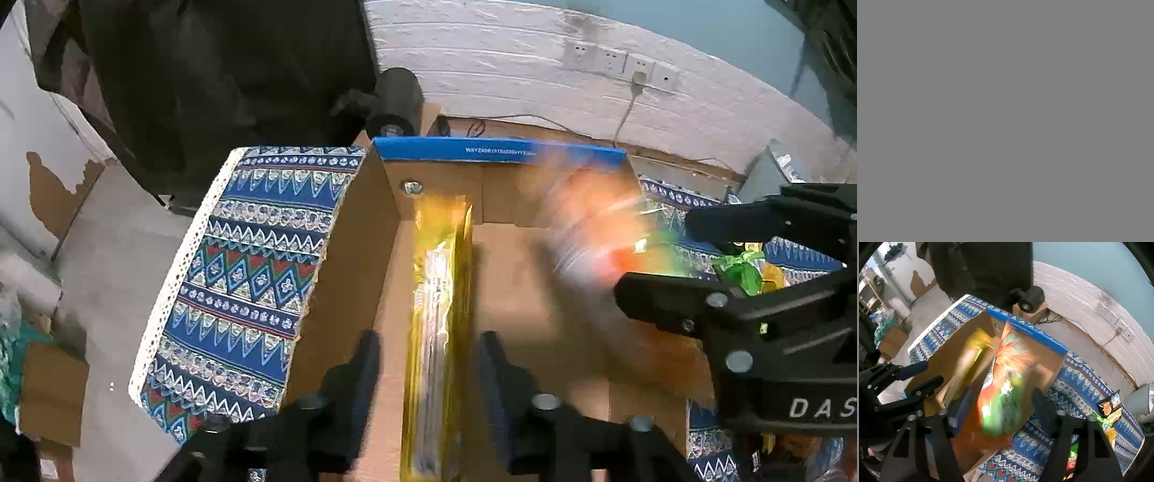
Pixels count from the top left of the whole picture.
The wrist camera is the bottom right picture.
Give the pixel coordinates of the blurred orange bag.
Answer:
(1004, 389)

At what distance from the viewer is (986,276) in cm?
45.2

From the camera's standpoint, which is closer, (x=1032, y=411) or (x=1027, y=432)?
(x=1032, y=411)

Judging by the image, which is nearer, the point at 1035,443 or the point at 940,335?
the point at 1035,443

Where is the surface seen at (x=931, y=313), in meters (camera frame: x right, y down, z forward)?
(-0.901, -0.612, 1.153)

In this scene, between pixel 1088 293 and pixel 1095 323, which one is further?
pixel 1095 323

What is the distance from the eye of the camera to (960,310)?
1.400ft

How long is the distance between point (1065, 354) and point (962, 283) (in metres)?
0.572

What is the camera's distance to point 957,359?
29.1 cm

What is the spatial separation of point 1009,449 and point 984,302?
0.510m

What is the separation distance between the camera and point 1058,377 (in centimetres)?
26.8

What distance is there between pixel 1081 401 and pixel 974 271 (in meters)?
0.633

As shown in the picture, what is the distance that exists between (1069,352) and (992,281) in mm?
516

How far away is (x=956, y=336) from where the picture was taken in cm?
25.3

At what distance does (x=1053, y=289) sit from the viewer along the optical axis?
2.067ft

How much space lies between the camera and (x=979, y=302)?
422mm

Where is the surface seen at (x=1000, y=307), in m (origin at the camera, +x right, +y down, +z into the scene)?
(-0.006, -0.359, 0.703)

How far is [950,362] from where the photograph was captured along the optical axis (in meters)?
0.274
